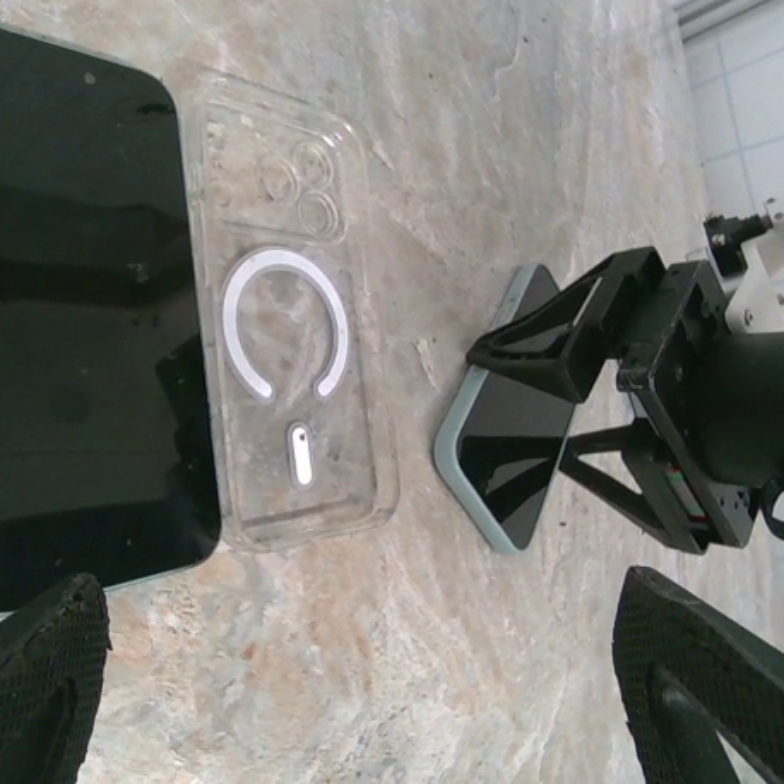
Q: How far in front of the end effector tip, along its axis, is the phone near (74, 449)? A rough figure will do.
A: 7 cm
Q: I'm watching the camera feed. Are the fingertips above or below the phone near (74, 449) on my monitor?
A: Below
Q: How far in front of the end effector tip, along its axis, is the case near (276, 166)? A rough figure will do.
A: 18 cm
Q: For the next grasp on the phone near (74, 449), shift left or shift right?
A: Left
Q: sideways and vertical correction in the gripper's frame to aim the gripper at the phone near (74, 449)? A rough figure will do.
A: Left: 7 cm; down: 2 cm
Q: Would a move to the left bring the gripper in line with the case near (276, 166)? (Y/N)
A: Y
